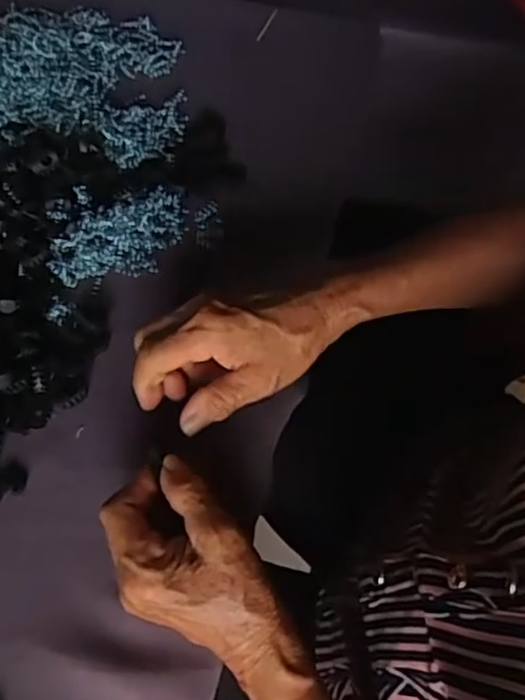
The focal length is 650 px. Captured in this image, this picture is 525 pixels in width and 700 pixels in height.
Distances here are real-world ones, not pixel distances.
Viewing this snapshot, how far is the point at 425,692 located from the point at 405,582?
5.1cm

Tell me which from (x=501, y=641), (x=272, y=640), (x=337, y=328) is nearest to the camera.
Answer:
(x=501, y=641)

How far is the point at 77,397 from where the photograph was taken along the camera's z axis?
1.379 feet

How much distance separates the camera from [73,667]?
353 mm

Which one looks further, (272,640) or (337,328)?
(337,328)

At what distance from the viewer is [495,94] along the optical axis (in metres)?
0.650

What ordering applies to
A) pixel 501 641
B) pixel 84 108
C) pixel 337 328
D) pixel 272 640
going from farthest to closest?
pixel 84 108, pixel 337 328, pixel 272 640, pixel 501 641

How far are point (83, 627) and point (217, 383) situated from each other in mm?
158

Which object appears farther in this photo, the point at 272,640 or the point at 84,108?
the point at 84,108

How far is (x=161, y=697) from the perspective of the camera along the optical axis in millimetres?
352

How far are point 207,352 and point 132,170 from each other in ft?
0.706

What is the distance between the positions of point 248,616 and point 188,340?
0.483 ft

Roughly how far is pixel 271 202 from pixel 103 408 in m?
0.216

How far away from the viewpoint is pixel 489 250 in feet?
1.335

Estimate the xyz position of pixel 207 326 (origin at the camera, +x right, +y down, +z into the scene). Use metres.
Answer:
(-0.034, -0.013, 0.361)

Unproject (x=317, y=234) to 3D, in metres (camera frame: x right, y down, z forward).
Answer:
(0.037, -0.088, 0.507)

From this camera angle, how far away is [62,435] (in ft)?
1.348

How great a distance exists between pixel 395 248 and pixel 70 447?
0.242m

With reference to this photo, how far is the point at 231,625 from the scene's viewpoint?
12.85 inches

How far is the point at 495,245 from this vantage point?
0.406 meters

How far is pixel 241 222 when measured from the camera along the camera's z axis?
0.502m

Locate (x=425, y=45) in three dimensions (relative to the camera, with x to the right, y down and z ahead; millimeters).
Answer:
(147, -286, 632)
